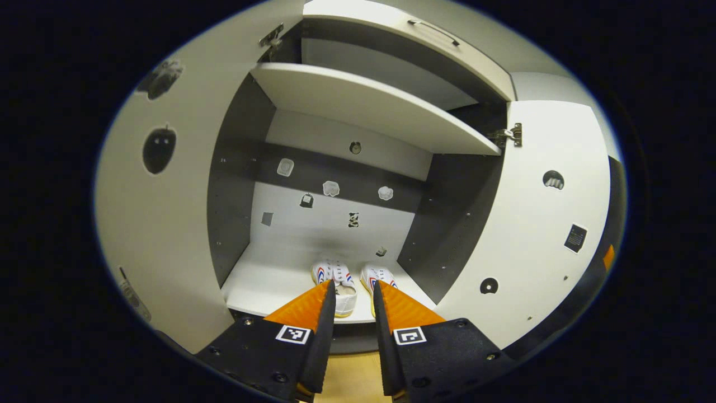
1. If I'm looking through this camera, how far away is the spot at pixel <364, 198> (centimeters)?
50.6cm.
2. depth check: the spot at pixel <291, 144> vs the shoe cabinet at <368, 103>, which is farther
The spot at pixel <291, 144>.
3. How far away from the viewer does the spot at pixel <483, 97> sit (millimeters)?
293mm.
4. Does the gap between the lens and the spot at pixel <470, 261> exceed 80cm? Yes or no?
No.
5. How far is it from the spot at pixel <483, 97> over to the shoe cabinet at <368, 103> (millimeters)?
324mm.
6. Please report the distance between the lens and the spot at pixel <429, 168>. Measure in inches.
20.8in.
